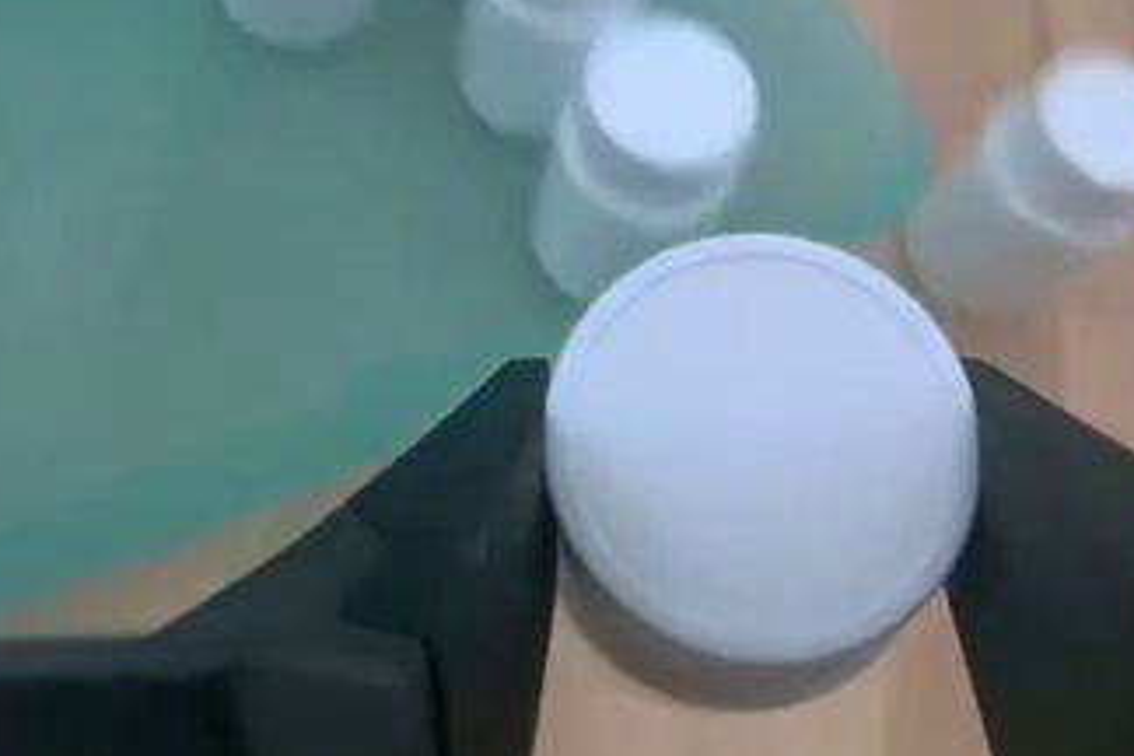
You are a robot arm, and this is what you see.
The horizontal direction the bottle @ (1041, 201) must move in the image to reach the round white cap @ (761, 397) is left.
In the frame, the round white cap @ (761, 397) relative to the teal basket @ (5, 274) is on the right.
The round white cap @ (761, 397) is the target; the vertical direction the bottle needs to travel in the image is down.
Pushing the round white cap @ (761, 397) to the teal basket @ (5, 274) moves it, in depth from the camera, farther
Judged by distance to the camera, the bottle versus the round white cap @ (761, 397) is farther.
